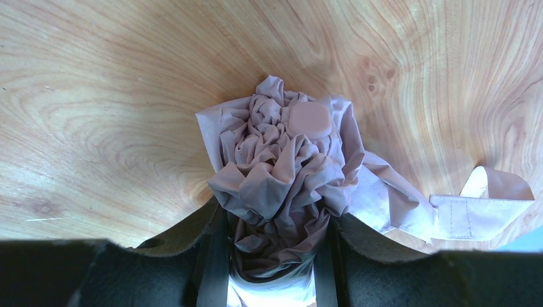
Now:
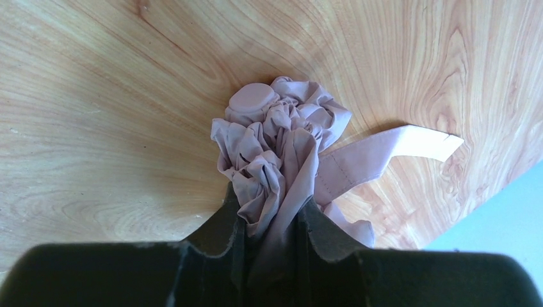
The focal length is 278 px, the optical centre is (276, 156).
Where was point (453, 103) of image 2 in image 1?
[528, 115]
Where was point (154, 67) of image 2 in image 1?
[271, 33]
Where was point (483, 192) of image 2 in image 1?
[530, 220]
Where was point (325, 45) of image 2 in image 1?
[425, 32]
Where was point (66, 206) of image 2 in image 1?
[157, 162]
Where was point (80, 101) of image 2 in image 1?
[200, 58]
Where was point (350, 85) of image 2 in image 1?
[436, 79]
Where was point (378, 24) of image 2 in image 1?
[480, 17]
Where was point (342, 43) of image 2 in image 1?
[441, 33]
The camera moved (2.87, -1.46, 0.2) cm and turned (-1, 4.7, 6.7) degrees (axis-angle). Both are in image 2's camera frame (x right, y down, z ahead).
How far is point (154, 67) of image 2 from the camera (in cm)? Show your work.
Match in image 1: (271, 33)
Lens distortion: small
Without the rotation = (271, 33) rotated by (1, -4.7, -6.7) degrees = (233, 29)
Parallax in x = 233 - 154 = 79 px
Pixels from centre = 233 - 276 = -43 px
Depth = (focal length * move right - pixels from centre * move ahead) / parallax = (278 * 2.87 - (-43) * 0.2) / 79 = (797.86 - (-8.6)) / 79 = 806.46 / 79 = 10.2 cm
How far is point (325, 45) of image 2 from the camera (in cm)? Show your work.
Match in image 1: (425, 32)
Lens distortion: small
Without the rotation = (425, 32) rotated by (1, -4.7, -6.7) degrees = (383, 16)
Parallax in x = 383 - 325 = 58 px
Pixels from centre = 383 - 276 = 107 px
Depth = (focal length * move right - pixels from centre * move ahead) / parallax = (278 * 2.87 - 107 * 0.2) / 58 = (797.86 - 21.4) / 58 = 776.46 / 58 = 13.4 cm
